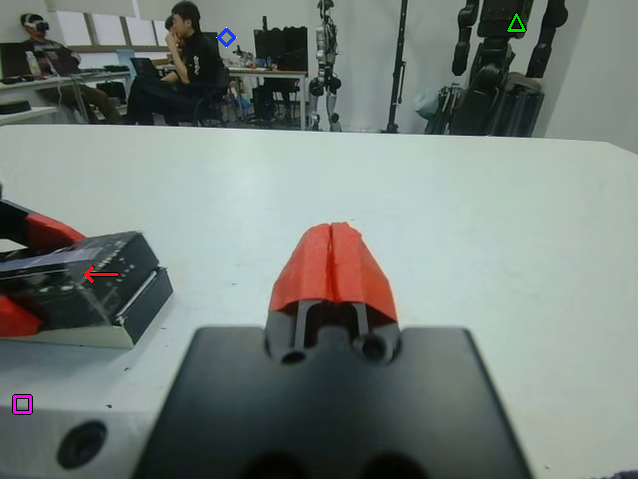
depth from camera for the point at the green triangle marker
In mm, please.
1190 mm
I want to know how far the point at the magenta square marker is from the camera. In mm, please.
129 mm
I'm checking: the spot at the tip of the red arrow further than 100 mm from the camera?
Yes
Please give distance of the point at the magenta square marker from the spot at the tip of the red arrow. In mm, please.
64 mm
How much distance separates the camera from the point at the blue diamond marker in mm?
2753 mm
